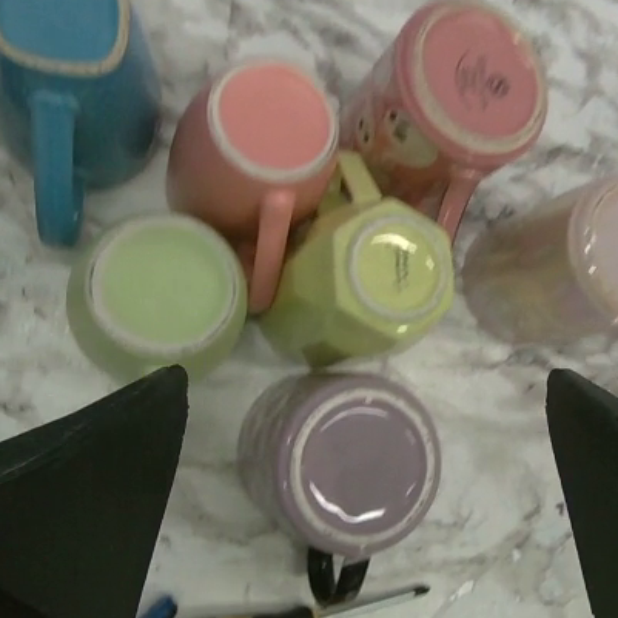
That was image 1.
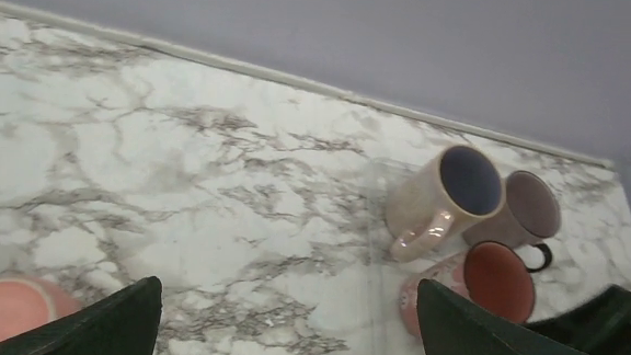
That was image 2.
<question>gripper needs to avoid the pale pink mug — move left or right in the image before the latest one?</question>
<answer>left</answer>
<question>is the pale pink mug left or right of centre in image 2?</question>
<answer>left</answer>
